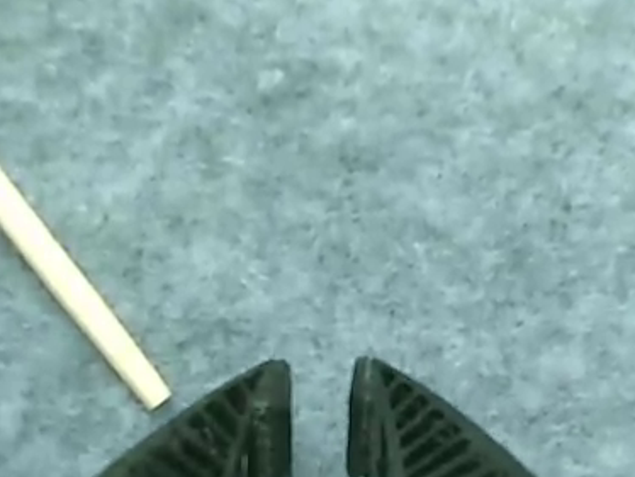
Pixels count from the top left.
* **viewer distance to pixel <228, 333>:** 13 cm.
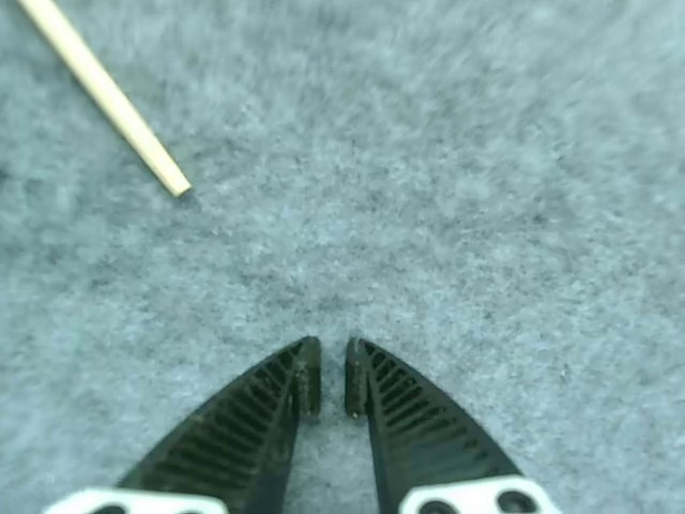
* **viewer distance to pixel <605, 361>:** 13 cm.
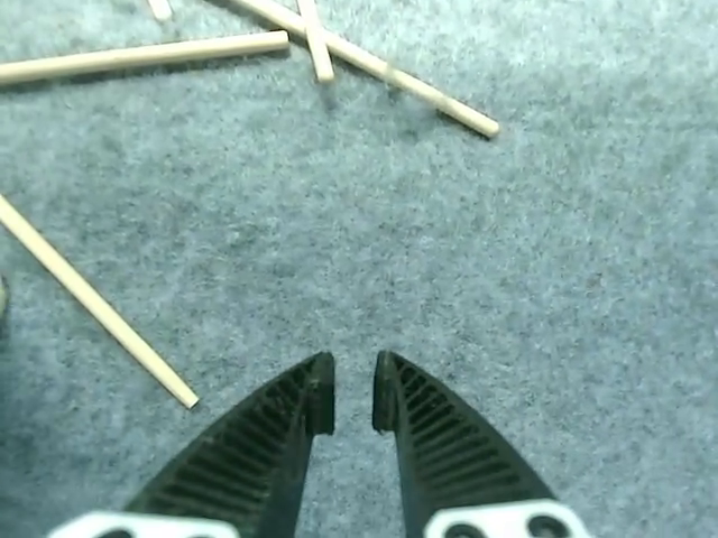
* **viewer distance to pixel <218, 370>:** 17 cm.
